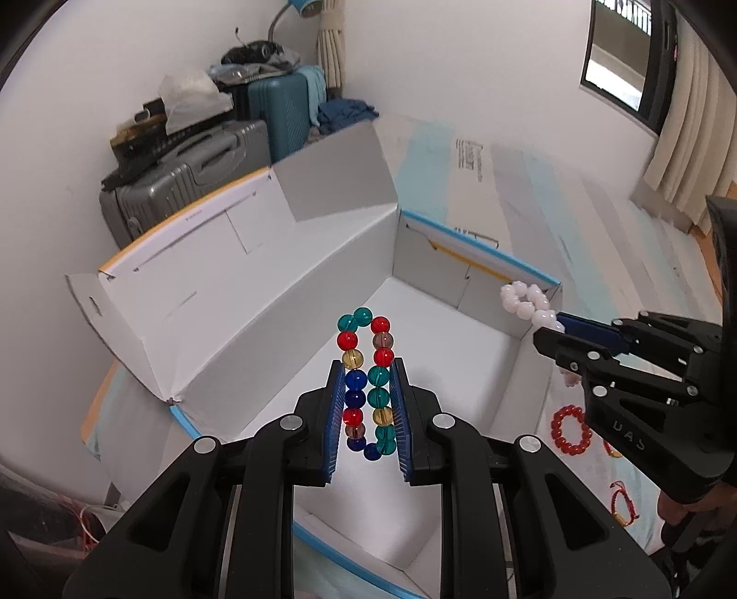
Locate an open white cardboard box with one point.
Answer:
(258, 295)

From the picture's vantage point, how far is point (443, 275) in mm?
371

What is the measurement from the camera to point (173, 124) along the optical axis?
429mm

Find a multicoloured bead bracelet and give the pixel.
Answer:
(366, 383)

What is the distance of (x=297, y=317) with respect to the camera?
0.883 ft

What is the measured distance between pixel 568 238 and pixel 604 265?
0.415 feet

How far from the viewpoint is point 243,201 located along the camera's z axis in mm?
413

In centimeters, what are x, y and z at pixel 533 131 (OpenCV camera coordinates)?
(68.4, -70.2, 85.6)

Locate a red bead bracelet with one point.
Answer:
[570,430]

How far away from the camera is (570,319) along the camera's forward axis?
0.15m

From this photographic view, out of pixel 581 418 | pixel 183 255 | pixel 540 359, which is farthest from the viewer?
pixel 183 255

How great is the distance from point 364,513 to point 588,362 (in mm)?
231

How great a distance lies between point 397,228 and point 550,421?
329 millimetres

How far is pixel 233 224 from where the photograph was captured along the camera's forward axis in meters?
0.41

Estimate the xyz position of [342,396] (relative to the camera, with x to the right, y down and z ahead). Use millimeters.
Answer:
(-9, 37, 107)

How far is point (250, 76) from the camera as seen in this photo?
56.8cm

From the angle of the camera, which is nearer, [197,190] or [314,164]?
[314,164]

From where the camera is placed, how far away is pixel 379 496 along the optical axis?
228mm

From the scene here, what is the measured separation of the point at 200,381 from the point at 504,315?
0.36 metres

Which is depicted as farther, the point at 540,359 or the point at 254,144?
the point at 254,144
